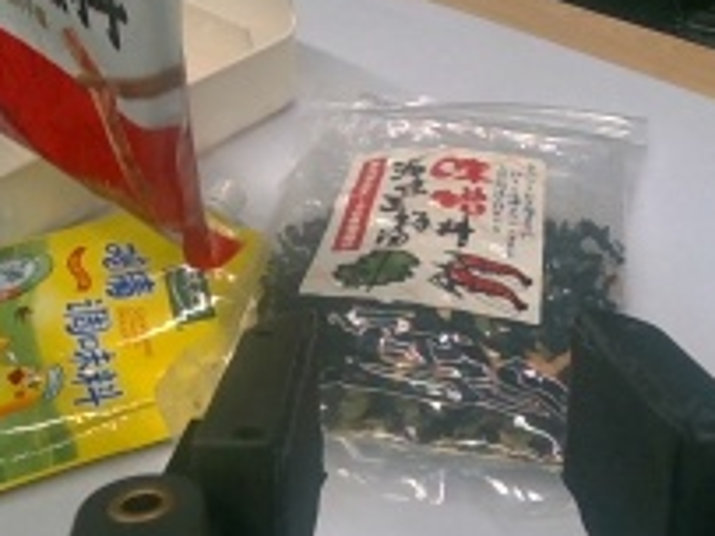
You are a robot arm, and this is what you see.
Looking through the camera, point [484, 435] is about 273 mm away.
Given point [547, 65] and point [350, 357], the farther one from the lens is point [547, 65].
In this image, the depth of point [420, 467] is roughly 278 mm.
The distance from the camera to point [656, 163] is 415 mm.
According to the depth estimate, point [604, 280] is 327 mm from the camera.
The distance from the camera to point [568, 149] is 402 mm.
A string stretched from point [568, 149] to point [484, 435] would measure 189 mm.
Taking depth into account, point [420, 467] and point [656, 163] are 235 mm apart.
